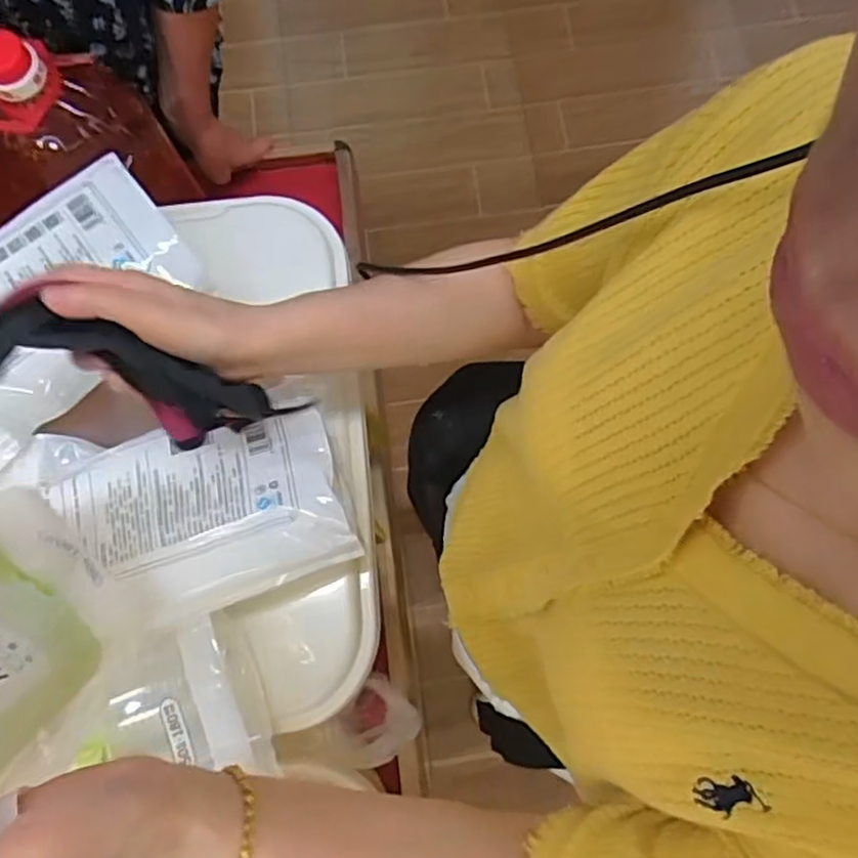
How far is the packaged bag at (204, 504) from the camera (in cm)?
47.3
